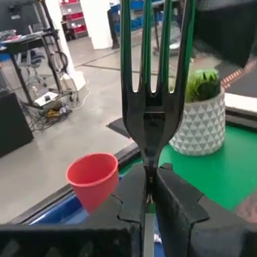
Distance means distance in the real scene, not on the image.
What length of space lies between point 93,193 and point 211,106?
0.30m

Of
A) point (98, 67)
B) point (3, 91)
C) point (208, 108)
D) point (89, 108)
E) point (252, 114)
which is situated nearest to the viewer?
point (208, 108)

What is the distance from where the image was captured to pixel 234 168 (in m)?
0.51

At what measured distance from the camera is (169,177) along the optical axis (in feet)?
0.29

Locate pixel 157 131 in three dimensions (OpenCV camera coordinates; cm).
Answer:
(1.2, 0.1, 10.0)

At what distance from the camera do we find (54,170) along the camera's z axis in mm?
2375

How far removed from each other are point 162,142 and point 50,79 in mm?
4273

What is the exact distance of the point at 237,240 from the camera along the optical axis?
0.04m

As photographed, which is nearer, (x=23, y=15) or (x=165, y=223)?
(x=165, y=223)

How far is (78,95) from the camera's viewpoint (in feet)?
13.71

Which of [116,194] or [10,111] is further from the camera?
[10,111]

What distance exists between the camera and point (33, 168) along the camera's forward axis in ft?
8.16

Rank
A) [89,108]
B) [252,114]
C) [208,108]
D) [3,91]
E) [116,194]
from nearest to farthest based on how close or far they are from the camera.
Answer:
[116,194] < [208,108] < [252,114] < [3,91] < [89,108]

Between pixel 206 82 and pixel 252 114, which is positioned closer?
pixel 206 82

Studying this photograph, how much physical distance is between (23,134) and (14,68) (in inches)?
41.97

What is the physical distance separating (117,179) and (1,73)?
9.478 ft

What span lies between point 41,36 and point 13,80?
86.7 cm

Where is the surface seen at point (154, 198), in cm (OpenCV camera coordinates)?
(1.0, 2.7, 9.3)

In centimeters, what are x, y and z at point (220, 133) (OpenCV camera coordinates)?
(21.2, 1.1, 55.2)

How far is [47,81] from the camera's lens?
406.7 centimetres

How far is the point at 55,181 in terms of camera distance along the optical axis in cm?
221.5

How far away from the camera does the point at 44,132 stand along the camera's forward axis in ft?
10.40

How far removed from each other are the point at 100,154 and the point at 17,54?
11.513ft
